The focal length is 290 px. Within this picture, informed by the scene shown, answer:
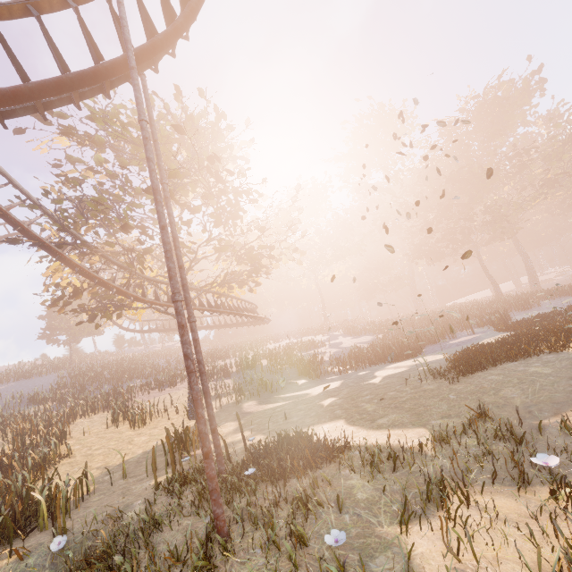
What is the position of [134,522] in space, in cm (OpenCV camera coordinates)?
(-312, 488, 590)

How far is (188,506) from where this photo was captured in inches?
220

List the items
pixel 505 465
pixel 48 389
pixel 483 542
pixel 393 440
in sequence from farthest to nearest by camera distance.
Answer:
1. pixel 48 389
2. pixel 393 440
3. pixel 505 465
4. pixel 483 542

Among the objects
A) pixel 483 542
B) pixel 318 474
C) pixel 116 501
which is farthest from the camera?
pixel 116 501

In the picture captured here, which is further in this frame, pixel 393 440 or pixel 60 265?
pixel 60 265

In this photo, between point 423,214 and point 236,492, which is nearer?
point 236,492

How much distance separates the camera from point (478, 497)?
413 cm

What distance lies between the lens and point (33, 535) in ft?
22.2

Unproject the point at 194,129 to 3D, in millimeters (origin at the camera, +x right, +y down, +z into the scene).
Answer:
(-5866, -10043, 18312)

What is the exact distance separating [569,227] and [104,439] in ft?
274

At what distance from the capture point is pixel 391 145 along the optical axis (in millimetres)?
52375

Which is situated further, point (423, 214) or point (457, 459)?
point (423, 214)

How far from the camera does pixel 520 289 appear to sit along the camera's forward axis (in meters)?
63.2

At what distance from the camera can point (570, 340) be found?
9.23m

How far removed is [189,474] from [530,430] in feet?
24.6

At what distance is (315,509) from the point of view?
14.5 feet

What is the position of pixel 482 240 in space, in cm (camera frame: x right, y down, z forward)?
(3464, -797, 5050)

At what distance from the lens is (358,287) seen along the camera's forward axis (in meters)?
56.1

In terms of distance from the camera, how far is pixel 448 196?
4228 cm

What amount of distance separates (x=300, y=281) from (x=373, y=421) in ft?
166

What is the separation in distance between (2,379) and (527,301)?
226ft

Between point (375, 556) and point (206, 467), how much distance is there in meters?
2.53

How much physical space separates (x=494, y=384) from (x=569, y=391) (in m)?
1.75
